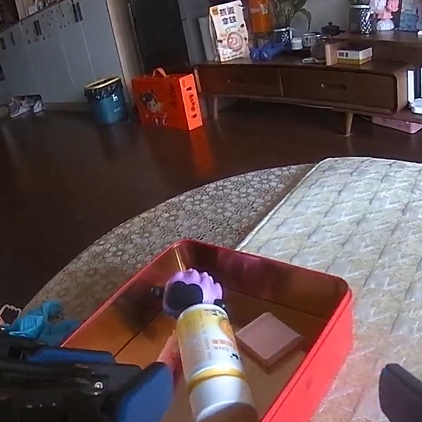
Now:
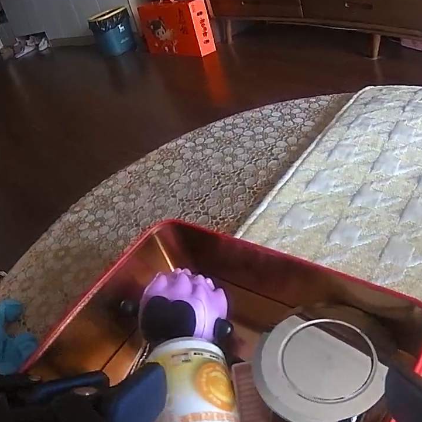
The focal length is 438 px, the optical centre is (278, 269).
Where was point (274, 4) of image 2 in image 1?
[257, 83]
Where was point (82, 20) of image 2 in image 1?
[77, 87]
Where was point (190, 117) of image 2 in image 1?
[177, 184]
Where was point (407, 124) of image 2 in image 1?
[352, 185]
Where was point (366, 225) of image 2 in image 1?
[318, 252]
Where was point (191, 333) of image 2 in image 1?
[199, 305]
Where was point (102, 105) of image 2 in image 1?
[95, 170]
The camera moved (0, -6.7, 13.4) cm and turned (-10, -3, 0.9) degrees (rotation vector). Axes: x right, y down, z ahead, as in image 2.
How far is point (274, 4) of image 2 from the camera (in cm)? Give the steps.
Match in image 1: (257, 83)
Lens distortion: too large to triangulate
Estimated depth ~ 170.1 cm
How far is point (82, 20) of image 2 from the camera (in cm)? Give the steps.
Match in image 1: (77, 87)
Lens distortion: too large to triangulate
Estimated depth ~ 266.7 cm
